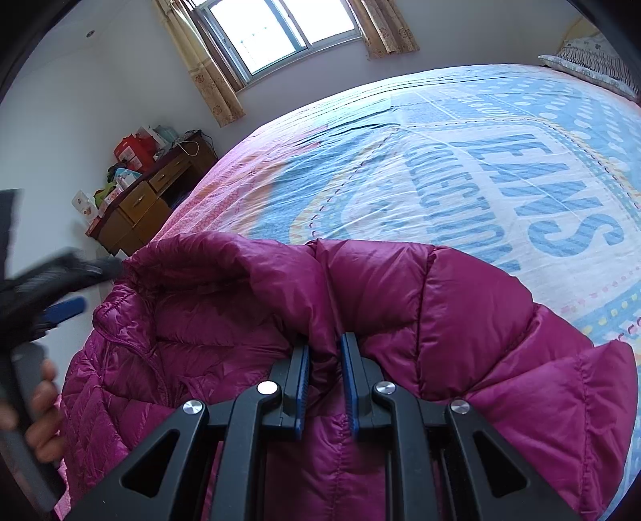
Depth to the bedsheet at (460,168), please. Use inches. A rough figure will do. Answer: around 7 inches
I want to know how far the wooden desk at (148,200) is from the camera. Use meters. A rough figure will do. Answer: around 1.26 meters
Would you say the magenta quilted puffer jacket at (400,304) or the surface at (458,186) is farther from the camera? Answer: the surface at (458,186)
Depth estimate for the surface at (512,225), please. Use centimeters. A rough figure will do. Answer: around 12 centimeters
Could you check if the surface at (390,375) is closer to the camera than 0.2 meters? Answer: yes
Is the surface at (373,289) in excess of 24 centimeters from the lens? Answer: no
